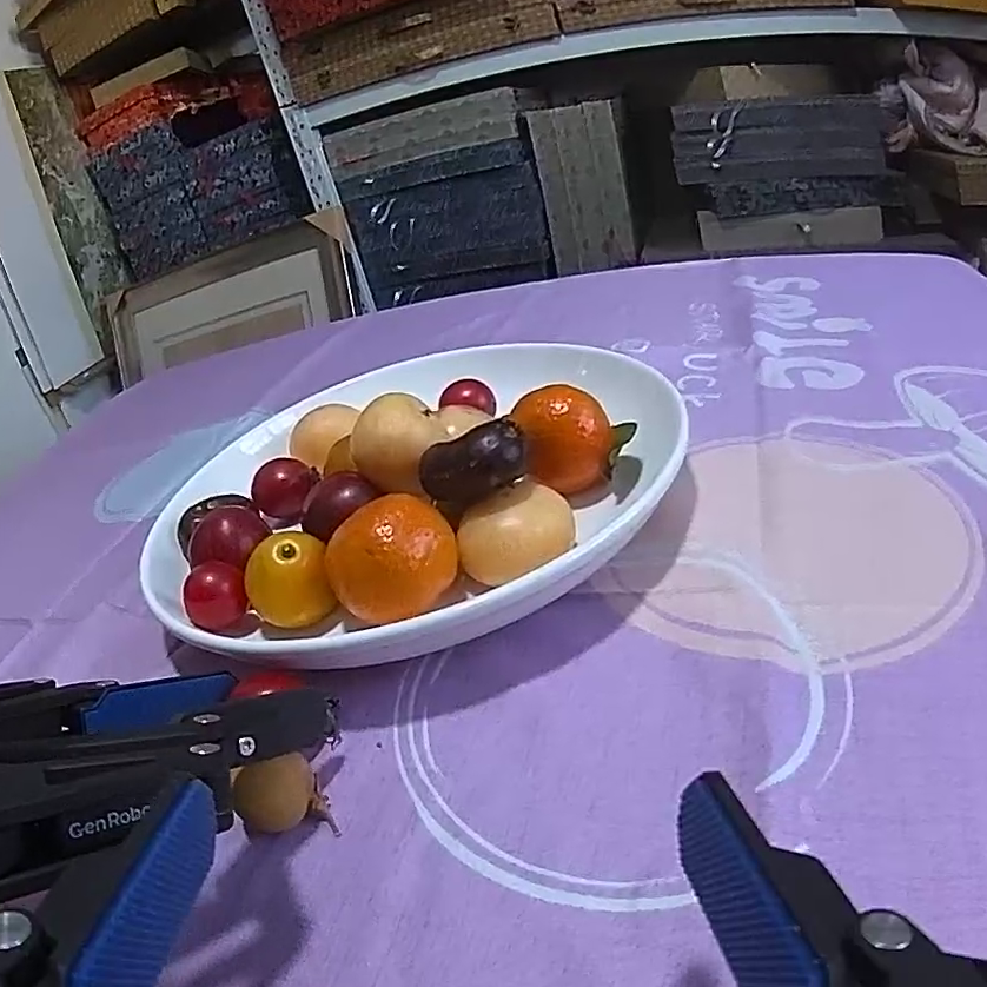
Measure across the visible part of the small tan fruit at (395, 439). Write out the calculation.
True span ≈ 3.9 cm
Endpoints: (378, 484), (412, 397)
Span in pixels = √((412 - 378)² + (484 - 397)²) = 93 px
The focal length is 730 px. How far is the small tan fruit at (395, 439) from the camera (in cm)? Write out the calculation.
Depth = focal length × true span / span in pixels = 730 × 3.9 / 93 = 30.6 cm
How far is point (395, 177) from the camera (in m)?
1.260
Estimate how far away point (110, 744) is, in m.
0.149
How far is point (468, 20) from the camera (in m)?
0.984
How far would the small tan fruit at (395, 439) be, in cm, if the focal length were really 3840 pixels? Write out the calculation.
Depth = focal length × true span / span in pixels = 3840 × 3.9 / 93 = 161.0 cm
